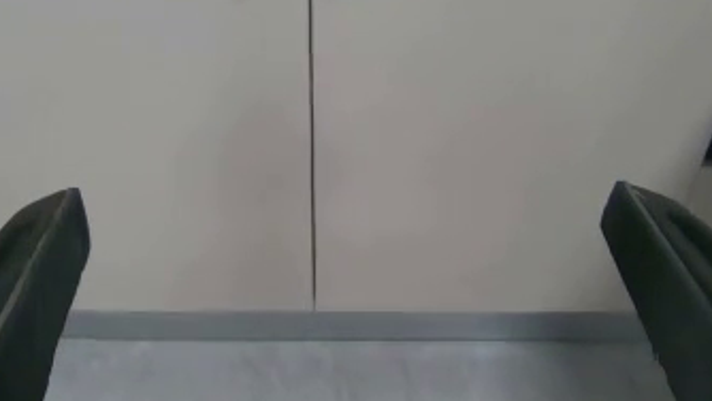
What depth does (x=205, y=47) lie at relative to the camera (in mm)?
676

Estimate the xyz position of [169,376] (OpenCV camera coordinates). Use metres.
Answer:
(-0.264, 0.248, 0.956)

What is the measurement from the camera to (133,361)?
97.3cm

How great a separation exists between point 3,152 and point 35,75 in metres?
0.11

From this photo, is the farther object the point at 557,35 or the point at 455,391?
the point at 455,391

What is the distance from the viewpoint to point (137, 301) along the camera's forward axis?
87.7 cm

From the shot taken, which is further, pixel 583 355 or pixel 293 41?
pixel 583 355

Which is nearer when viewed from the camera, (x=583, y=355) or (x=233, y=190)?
(x=233, y=190)

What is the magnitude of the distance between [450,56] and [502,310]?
1.219 feet

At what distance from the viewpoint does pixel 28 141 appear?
0.72 metres

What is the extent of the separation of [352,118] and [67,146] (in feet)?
1.01

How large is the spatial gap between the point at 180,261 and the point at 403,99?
0.34 metres

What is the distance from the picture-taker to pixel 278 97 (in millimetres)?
714

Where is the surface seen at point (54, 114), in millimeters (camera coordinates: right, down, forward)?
(-314, -90, 708)

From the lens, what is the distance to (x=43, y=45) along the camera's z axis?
66.2cm

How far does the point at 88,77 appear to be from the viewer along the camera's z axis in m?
0.69

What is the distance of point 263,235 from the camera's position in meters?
0.83

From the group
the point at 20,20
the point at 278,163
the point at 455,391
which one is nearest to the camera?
the point at 20,20

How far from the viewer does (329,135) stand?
2.449 ft

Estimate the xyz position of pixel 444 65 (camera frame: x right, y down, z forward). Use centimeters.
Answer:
(8.4, -13.1, 70.1)

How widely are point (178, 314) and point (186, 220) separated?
0.756ft

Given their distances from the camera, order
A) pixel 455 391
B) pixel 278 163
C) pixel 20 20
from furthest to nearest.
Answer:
pixel 455 391
pixel 278 163
pixel 20 20

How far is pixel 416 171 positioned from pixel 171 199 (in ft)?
0.91
